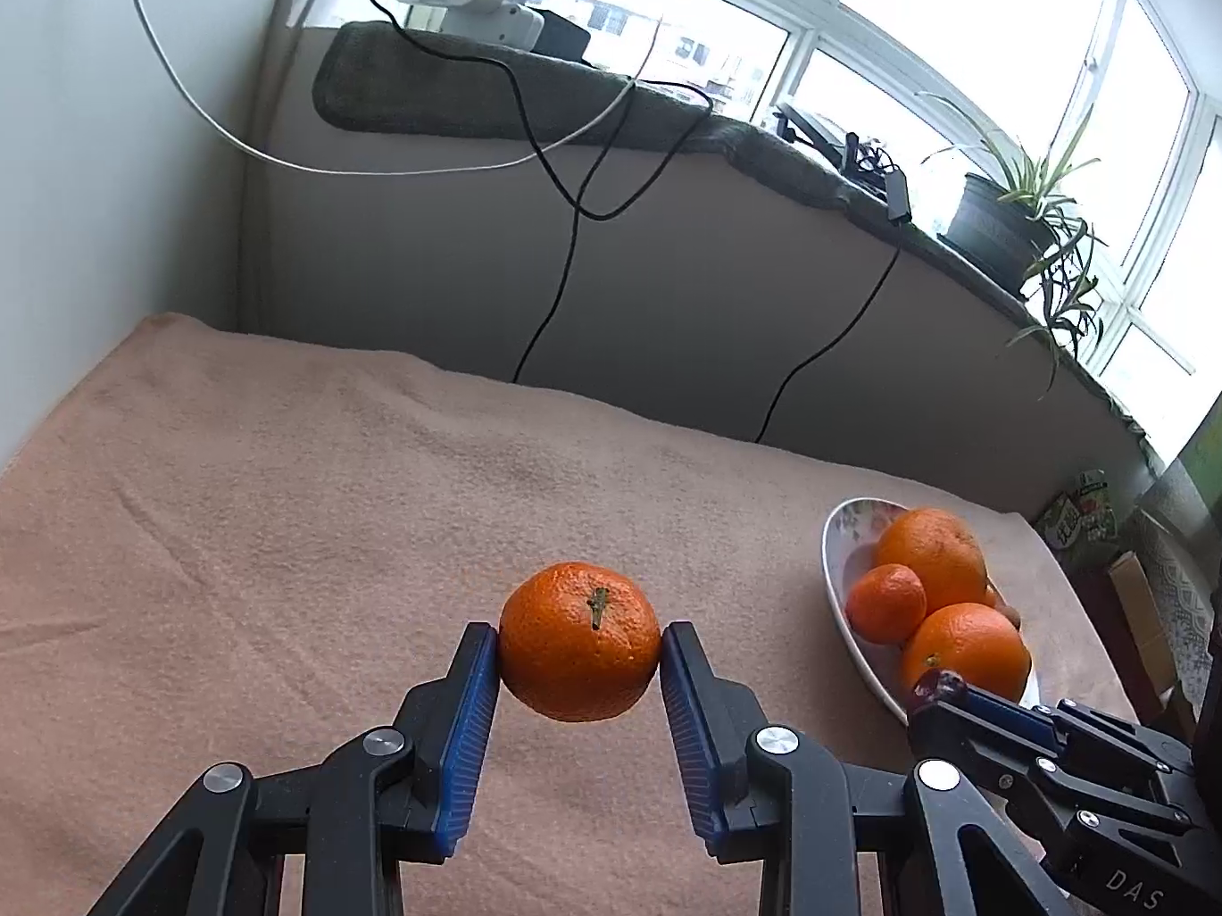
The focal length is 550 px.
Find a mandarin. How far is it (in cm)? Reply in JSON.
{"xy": [580, 640], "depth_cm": 10.5}
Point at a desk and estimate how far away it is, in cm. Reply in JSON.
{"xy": [234, 528], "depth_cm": 18.5}
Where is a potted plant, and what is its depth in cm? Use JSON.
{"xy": [1006, 216], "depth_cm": 42.4}
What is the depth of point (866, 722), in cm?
21.5
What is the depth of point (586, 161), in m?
0.344
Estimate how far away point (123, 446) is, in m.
0.185
